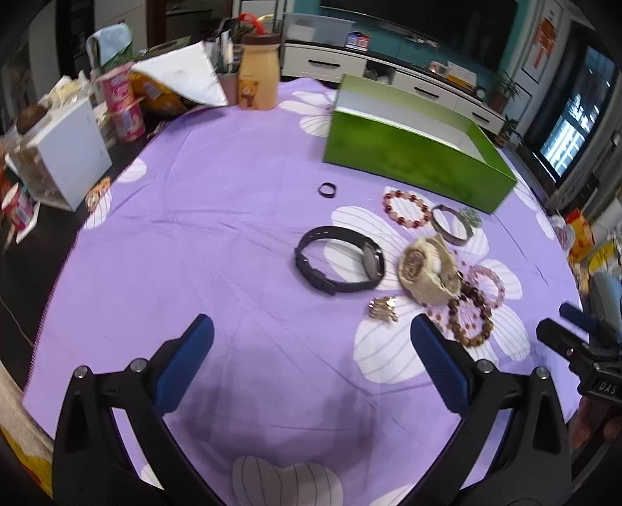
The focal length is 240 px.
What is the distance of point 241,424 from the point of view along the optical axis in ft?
0.408

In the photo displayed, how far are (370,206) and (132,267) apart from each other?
0.252 m

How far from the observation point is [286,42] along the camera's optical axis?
124.8 centimetres

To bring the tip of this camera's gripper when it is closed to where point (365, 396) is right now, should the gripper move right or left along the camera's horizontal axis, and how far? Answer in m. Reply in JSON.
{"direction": "right", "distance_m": 0.040}

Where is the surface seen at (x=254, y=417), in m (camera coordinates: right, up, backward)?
(-0.039, -0.116, -0.129)

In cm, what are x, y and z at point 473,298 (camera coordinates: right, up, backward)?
(17.1, -5.4, -20.5)

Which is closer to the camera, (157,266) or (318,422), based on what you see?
(318,422)

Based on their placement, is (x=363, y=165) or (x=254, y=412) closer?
(x=254, y=412)

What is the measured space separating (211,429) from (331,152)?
30.4cm

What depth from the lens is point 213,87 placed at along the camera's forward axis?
30.9cm

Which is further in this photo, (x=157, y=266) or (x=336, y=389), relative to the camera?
(x=157, y=266)

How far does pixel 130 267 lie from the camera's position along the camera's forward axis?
173 millimetres

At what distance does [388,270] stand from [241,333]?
139 mm

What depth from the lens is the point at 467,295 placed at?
0.207 m

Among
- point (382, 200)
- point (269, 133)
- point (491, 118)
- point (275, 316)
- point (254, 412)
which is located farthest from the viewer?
point (491, 118)

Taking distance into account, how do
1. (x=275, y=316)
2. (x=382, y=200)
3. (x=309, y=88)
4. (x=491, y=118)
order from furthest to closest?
(x=491, y=118), (x=309, y=88), (x=382, y=200), (x=275, y=316)

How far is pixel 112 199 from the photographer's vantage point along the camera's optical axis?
0.209 metres

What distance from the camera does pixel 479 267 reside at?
23.2 centimetres

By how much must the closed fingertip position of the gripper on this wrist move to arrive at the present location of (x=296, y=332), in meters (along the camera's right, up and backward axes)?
(-0.010, -0.029, -0.039)

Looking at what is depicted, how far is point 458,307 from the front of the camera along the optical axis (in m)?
0.198

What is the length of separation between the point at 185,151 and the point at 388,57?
1.968 metres

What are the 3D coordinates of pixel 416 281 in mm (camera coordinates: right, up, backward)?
(87, -28, -183)

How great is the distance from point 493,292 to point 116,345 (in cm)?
37.9

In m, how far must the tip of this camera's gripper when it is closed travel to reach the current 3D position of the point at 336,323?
0.056

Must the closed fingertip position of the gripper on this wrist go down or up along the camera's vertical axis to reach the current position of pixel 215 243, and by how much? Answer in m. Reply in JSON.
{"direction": "up", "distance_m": 0.038}

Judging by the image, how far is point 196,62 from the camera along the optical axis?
30.0cm

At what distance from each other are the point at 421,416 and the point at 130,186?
382mm
